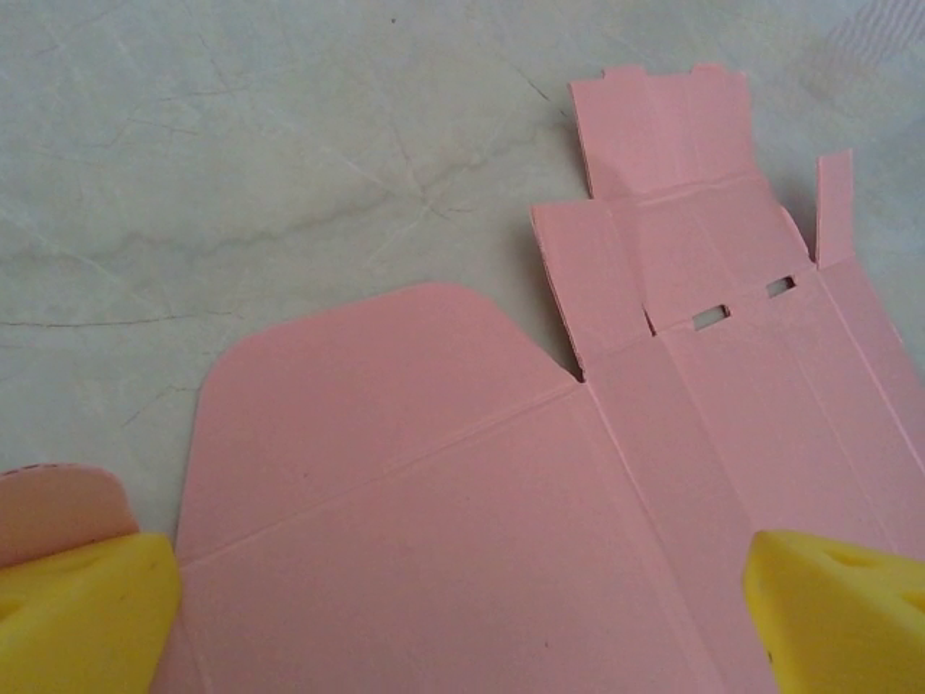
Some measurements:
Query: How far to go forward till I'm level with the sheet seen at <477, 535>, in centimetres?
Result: 2.6cm forward.
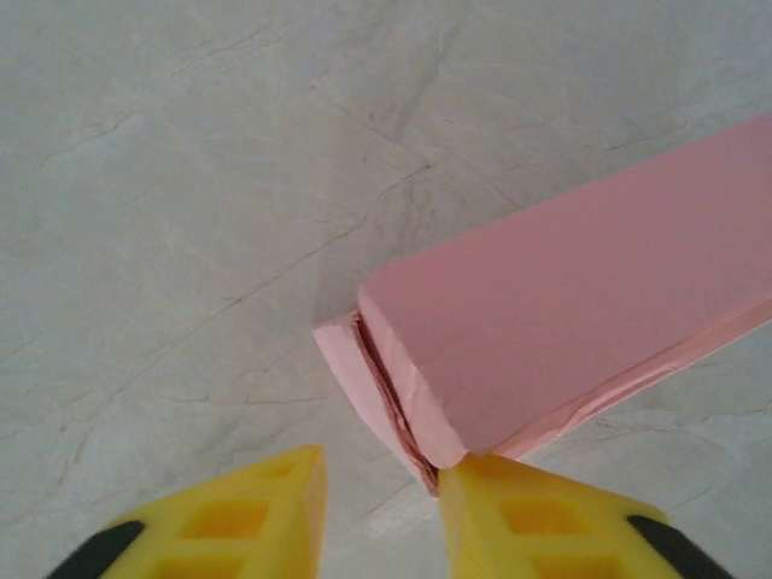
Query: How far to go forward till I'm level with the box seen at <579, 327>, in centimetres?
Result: 1.7cm forward.
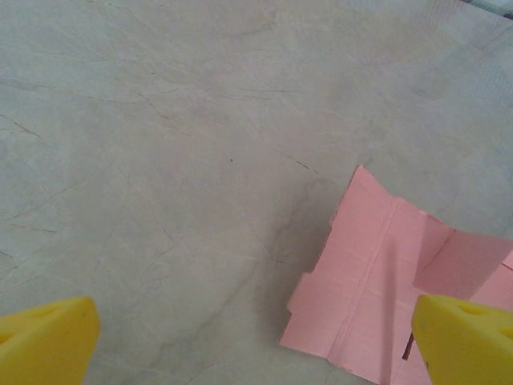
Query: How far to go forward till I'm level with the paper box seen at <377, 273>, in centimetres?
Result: 6.6cm forward.
